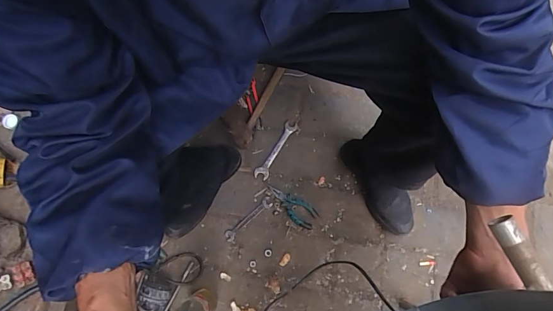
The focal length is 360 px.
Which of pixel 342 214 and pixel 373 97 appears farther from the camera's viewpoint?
pixel 342 214

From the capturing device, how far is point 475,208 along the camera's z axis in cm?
43.9

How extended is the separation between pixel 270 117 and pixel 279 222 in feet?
0.92

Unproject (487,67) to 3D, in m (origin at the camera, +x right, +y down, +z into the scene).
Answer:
(0.212, -0.088, 0.360)

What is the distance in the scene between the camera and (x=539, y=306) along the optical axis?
0.34 metres

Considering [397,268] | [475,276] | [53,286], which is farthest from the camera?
[397,268]

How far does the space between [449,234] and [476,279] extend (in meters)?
0.53

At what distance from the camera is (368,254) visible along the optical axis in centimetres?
89.9

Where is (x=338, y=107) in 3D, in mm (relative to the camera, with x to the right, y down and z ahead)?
(173, -135, 1005)

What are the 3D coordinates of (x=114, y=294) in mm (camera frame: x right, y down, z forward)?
(-147, 126, 329)

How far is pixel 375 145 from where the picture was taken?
73.7 cm

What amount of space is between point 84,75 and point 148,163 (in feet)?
0.40

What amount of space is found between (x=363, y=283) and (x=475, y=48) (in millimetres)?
676

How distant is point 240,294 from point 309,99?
0.54m

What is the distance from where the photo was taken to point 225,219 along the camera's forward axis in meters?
0.92

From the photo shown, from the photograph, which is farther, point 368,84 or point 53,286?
point 368,84

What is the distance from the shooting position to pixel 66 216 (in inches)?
13.55

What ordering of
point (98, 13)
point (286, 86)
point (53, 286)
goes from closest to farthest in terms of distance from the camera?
point (98, 13) → point (53, 286) → point (286, 86)

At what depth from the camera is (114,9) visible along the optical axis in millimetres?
279

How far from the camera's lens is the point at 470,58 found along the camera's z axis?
0.36 meters

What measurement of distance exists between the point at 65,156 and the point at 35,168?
0.106ft

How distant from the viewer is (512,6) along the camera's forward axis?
330 millimetres

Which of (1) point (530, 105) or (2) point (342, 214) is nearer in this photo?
(1) point (530, 105)
